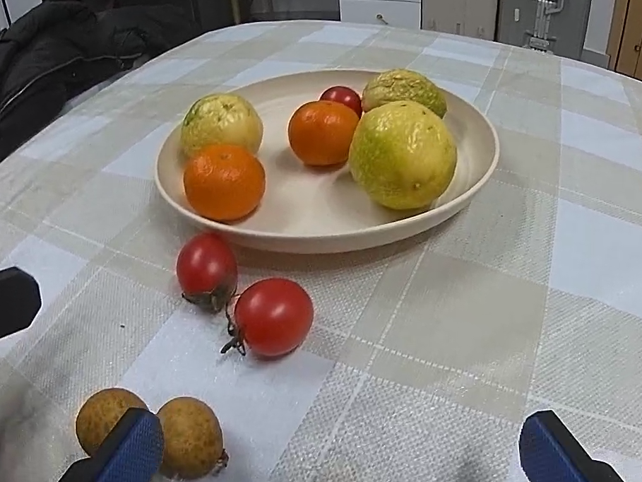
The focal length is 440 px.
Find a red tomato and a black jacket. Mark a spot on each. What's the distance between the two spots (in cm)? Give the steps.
Red tomato: at (272, 319), depth ≈ 15.5 cm
Black jacket: at (64, 47), depth ≈ 58.2 cm
Gap across the image ≈ 67.4 cm
Depth gap = 58.2 - 15.5 = 42.7 cm
Total distance = √(gap across the image² + depth gap²) = √(67.4² + 42.7²) = 79.8 cm
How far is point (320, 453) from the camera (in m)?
0.14
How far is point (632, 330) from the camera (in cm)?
16.7
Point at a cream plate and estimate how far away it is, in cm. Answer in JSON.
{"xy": [311, 210], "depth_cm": 22.6}
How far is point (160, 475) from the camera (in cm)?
13.6
